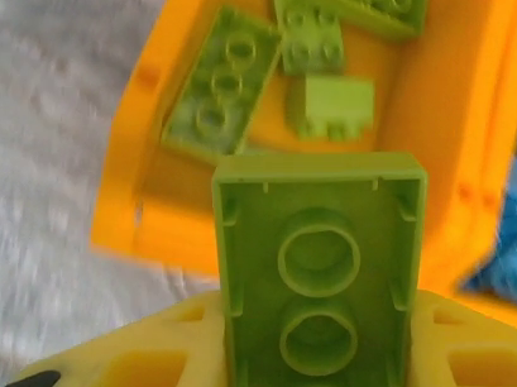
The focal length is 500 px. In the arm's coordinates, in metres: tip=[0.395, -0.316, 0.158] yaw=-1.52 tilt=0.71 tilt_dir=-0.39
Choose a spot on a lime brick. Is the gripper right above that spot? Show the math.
Lime brick: pixel (319, 288)
Where the gripper would land: (316, 324)
Error right in the picture ≈ -0.007 m
Error up in the picture ≈ 0.008 m
Picture right, in the arm's axes = (cos(yaw), sin(yaw)) = (cos(-1.52), sin(-1.52)) = (0.051, -0.999)
Picture up, in the arm's axes = (-sin(yaw), cos(yaw)) = (0.999, 0.051)
Move = error right · picture right + error up · picture up = -0.007 · (0.051, -0.999) + 0.008 · (0.999, 0.051) = (0.008, 0.007) m
Target = tip + move = (0.395, -0.316) + (0.008, 0.007) = (0.403, -0.309) m
Length of the move = √(0.008² + 0.007²) = 0.011 m
Lined up (within 0.02 m)? 0.011 < 0.02, so yes
